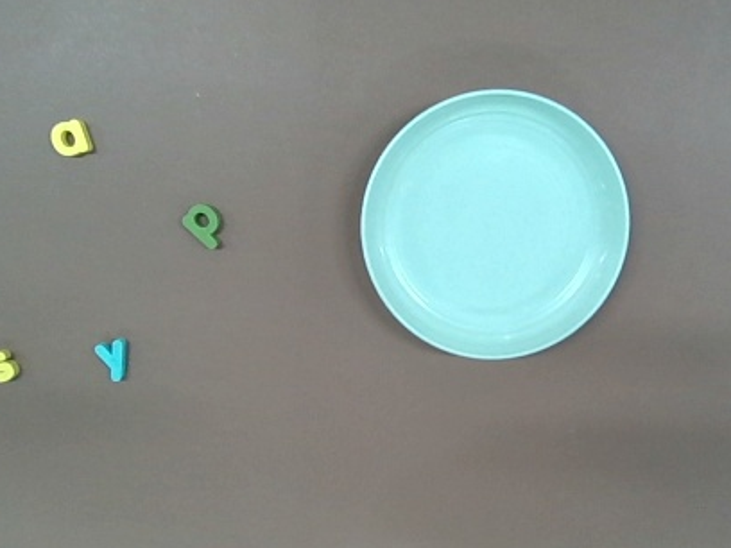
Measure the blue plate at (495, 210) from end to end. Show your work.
Real size: about 19.9 cm
Edges: (495, 90), (495, 359)
Apparent size = 359 - 90 = 269 px
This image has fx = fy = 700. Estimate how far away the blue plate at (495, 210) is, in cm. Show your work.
Depth = focal length * real size / apparent size = 700 * 19.9 / 269 = 51.8 cm
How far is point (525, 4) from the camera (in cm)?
49.7
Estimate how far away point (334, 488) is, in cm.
59.0
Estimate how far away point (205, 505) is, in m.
0.593
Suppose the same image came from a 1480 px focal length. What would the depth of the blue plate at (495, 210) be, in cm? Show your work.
Depth = focal length * real size / apparent size = 1480 * 19.9 / 269 = 109.5 cm
